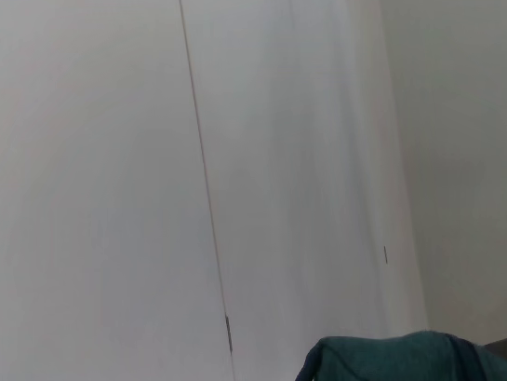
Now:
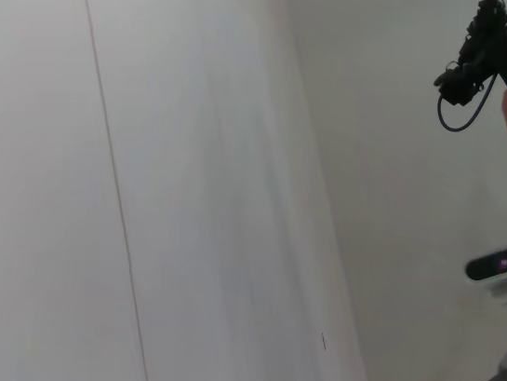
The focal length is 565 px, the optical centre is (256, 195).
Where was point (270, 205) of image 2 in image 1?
[342, 113]
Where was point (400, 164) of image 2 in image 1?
[482, 76]
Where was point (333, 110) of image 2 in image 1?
[412, 14]
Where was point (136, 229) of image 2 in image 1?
[213, 125]
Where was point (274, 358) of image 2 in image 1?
[341, 267]
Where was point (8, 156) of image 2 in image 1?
[89, 35]
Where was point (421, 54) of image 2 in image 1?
out of view
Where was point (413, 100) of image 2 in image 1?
[503, 4]
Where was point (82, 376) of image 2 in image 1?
[163, 267]
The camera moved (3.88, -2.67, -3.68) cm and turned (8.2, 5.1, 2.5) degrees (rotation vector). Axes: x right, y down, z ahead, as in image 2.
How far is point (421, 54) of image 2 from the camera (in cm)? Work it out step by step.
Match in image 1: out of view, so can't triangulate
Depth ≈ 171.9 cm
